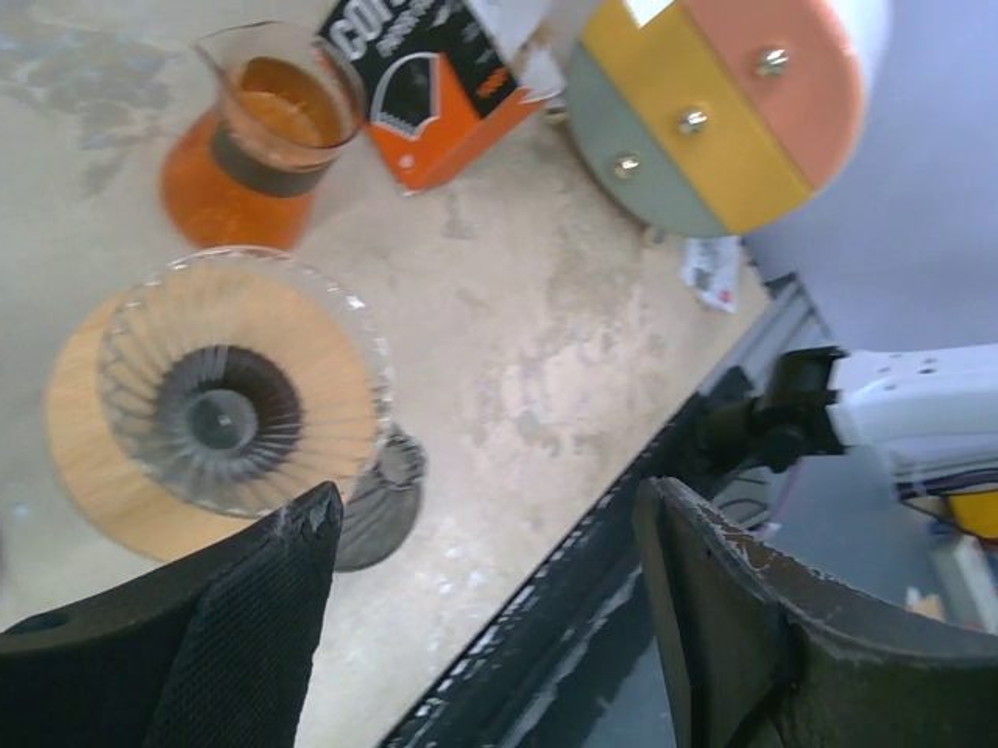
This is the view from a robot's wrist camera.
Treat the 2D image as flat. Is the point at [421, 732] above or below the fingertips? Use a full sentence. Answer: In the 2D image, the point at [421, 732] is below the fingertips.
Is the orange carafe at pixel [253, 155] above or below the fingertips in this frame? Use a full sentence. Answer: The orange carafe at pixel [253, 155] appears above the fingertips in the frame.
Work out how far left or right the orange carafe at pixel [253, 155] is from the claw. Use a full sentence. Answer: The left/right displacement of the orange carafe at pixel [253, 155] relative to the tool tip is 5.4 in to the left.
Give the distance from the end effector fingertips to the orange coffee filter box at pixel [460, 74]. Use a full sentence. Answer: The orange coffee filter box at pixel [460, 74] lies roughly 14.8 in from the fingertips.
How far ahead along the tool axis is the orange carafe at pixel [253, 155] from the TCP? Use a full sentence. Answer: The forward distance from the fingertips along the gripper's axis to the orange carafe at pixel [253, 155] is 9.2 in.
